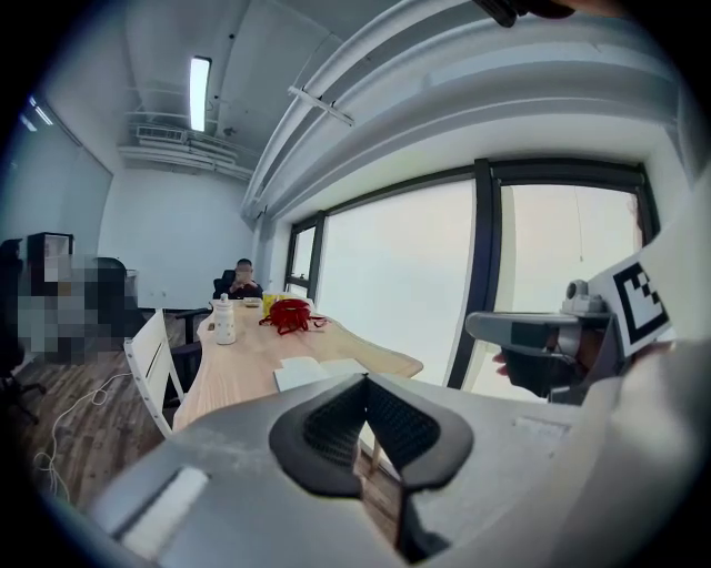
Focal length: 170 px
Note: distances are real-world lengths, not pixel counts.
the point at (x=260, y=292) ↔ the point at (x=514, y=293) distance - 217.4 cm
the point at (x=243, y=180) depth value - 255.4 cm
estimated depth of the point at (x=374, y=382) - 9.1 cm
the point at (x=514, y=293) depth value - 62.3 cm
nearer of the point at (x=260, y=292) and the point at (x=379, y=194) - the point at (x=379, y=194)
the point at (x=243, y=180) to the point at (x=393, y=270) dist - 348.0 cm
